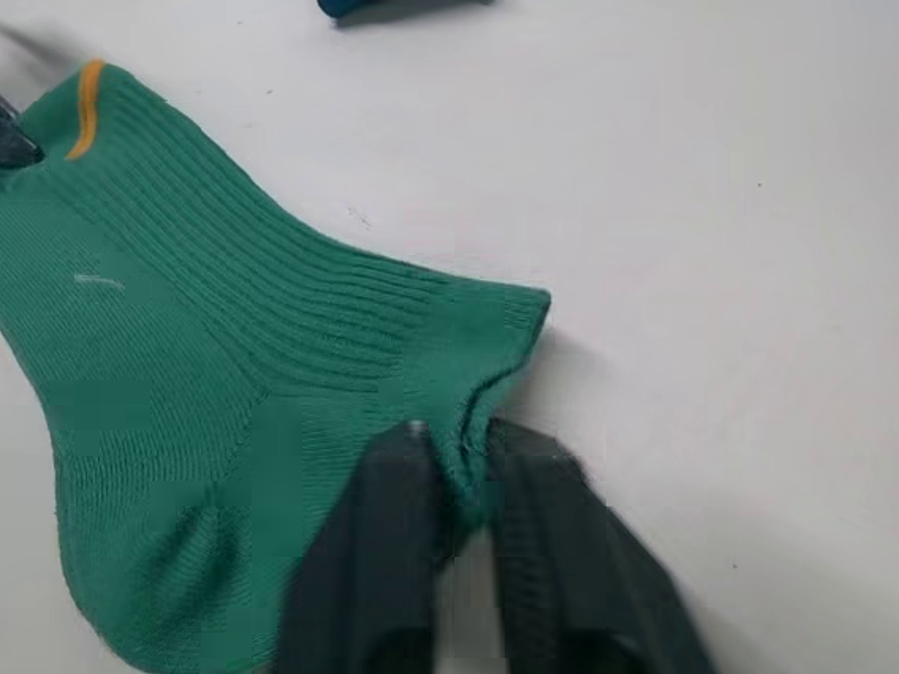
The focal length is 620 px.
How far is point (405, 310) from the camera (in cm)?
12.3
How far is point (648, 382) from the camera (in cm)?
12.5
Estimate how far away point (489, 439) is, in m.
0.089
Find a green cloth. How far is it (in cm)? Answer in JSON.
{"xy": [216, 355], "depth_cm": 14.3}
